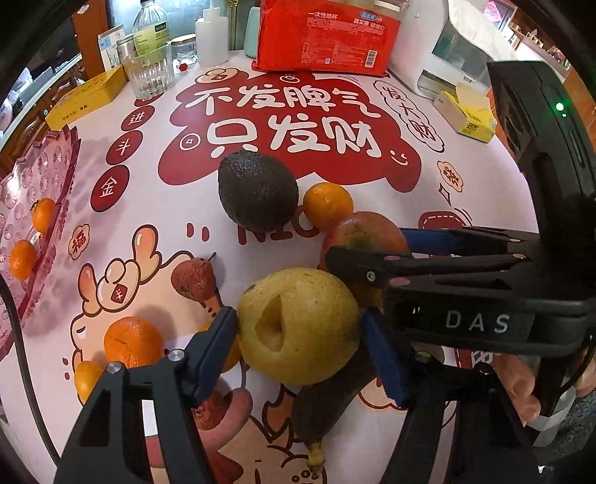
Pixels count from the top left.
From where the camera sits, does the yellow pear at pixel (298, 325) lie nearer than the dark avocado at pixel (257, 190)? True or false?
true

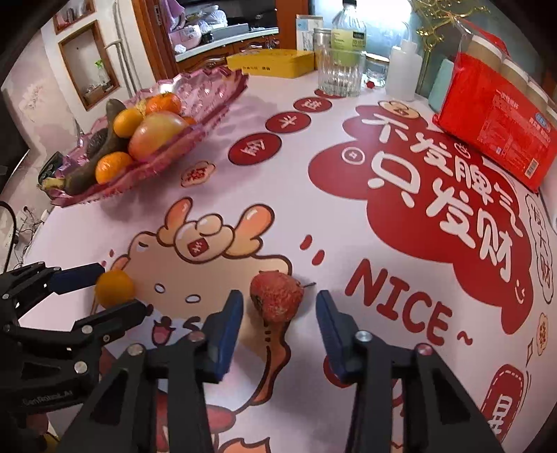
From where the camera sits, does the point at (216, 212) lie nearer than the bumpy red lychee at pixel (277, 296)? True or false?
false

